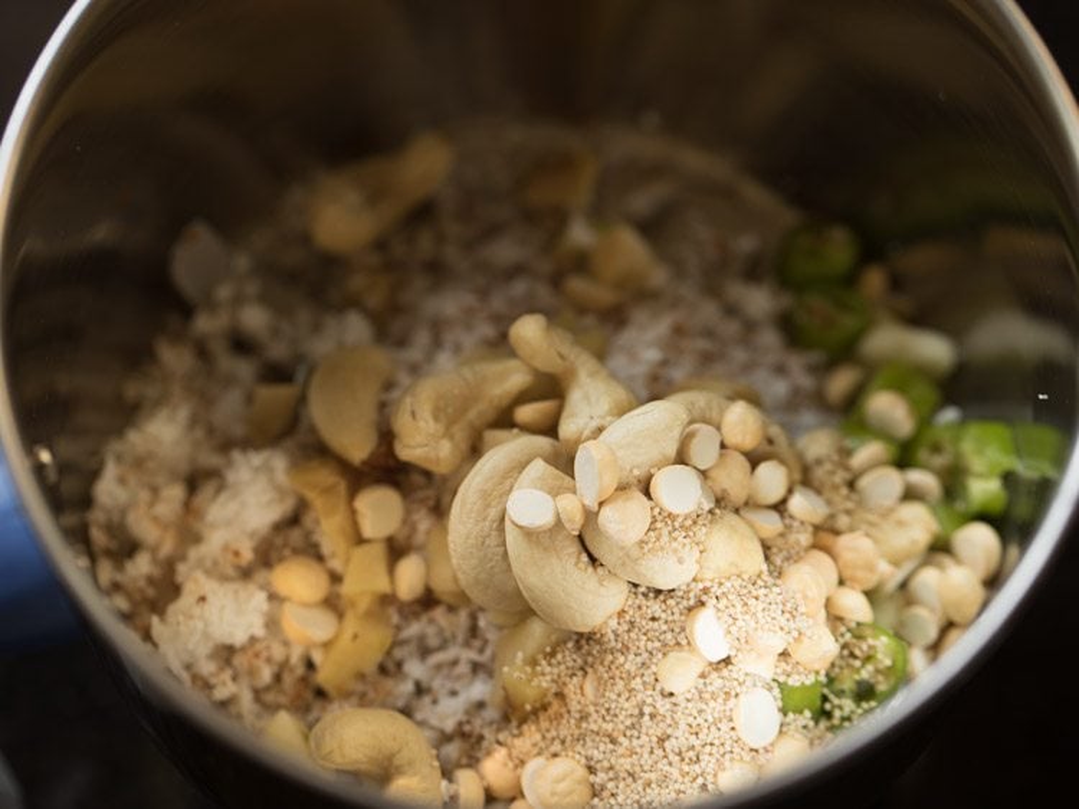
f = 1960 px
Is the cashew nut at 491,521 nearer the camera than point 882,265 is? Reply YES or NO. YES
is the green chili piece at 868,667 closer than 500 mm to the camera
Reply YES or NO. YES
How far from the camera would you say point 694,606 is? 258 mm
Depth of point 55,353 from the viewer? 277 mm
